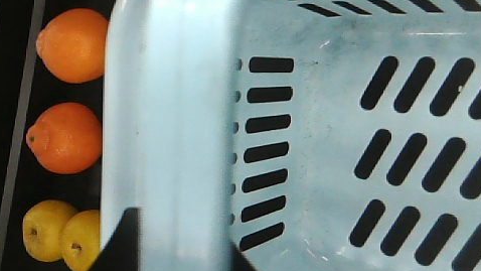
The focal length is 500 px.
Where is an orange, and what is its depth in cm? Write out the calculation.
Location: (70, 45)
Endpoints: (68, 82), (74, 8)
Apparent size = sqrt((74 - 68)^2 + (82 - 8)^2) = 74 px
True size ≈ 9.1 cm
Distance from the camera = focal length * true size / apparent size = 500 * 9.1 / 74 = 61.5 cm
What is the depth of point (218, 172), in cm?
7.3
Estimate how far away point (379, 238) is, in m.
0.295
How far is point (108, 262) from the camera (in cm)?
8.8
